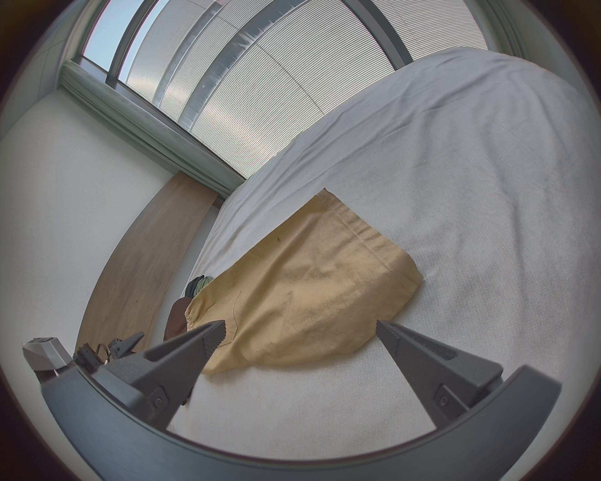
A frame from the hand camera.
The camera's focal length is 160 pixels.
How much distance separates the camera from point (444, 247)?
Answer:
12.9 centimetres
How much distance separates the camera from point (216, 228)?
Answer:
93.2 centimetres
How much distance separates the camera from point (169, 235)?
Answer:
87.6 centimetres
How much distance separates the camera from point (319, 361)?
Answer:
16.1 centimetres
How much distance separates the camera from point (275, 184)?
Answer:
58.2 centimetres
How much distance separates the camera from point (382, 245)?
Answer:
16.7 centimetres
